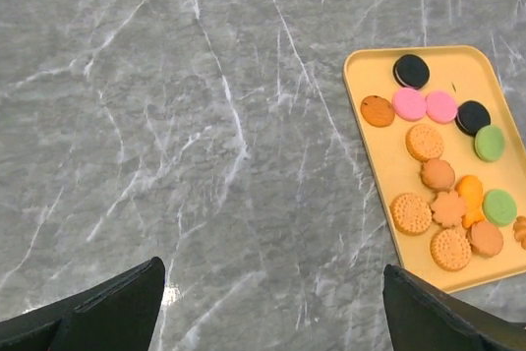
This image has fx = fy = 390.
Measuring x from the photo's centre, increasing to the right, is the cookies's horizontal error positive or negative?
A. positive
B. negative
A.
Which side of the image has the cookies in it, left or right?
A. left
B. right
B.
